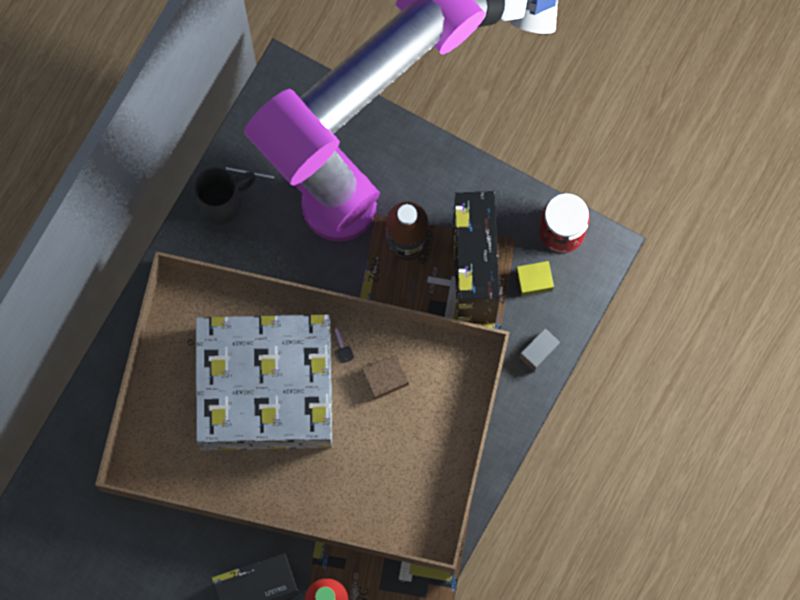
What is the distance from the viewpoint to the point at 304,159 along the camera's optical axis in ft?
12.269

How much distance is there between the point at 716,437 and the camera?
5.059m

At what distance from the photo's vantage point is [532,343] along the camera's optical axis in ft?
14.121

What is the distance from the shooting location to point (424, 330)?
171.15 inches

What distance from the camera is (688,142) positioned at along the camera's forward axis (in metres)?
5.182

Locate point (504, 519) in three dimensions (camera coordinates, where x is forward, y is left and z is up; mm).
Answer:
(5028, -202, -425)

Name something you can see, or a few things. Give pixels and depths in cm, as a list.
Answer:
- jar (564, 223): 426.0 cm
- box (476, 257): 416.2 cm

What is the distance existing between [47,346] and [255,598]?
0.554 meters

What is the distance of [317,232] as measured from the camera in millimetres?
4366

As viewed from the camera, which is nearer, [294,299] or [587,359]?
[294,299]

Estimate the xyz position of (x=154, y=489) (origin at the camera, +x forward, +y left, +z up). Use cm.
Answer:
(429.3, 40.6, -31.3)

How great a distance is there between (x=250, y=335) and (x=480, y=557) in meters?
0.964

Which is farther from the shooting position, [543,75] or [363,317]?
[543,75]

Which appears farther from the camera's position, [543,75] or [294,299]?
[543,75]

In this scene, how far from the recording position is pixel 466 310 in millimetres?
4237

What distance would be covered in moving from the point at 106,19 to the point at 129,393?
1.172 meters

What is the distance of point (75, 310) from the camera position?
438.0cm

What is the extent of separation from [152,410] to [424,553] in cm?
51.1
